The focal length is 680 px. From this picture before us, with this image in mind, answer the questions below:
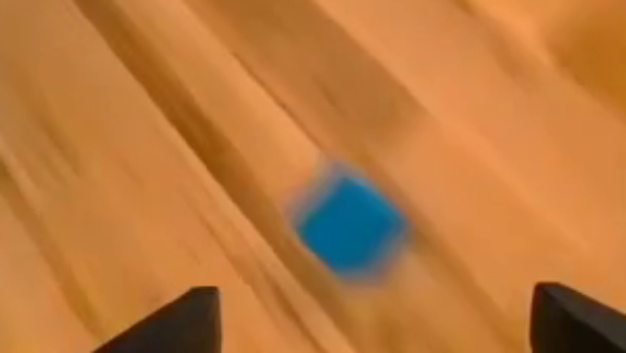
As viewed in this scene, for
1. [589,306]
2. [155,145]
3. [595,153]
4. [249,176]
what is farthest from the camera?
[155,145]

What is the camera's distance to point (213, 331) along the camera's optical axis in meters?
0.098

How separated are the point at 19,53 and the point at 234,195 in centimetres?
16.7

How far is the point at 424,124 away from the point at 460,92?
0.73 inches

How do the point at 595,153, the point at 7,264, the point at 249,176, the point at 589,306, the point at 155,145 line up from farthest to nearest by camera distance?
the point at 7,264 → the point at 155,145 → the point at 249,176 → the point at 595,153 → the point at 589,306

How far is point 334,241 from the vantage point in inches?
9.79

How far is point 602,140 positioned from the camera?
0.803 ft

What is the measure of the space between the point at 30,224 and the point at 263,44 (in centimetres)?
15.7

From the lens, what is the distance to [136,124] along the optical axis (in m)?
0.334

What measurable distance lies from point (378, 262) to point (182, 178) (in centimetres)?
10.4

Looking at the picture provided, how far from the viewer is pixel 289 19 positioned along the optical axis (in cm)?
30.7

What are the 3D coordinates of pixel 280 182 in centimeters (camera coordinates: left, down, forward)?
(1.4, 0.3, 29.5)

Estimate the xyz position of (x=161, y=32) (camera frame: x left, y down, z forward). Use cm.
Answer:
(7.4, -7.1, 33.7)

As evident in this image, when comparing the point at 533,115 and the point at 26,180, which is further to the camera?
the point at 26,180

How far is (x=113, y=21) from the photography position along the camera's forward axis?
352 millimetres

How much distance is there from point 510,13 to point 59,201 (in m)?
0.235

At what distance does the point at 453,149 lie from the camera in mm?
266

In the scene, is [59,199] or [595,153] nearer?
[595,153]

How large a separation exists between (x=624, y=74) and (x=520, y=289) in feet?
0.284

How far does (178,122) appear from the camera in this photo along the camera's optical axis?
0.323 meters

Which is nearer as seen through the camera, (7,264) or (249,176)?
(249,176)

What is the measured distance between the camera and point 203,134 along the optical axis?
1.038ft

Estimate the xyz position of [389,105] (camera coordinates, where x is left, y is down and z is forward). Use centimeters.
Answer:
(-3.1, -2.9, 28.1)
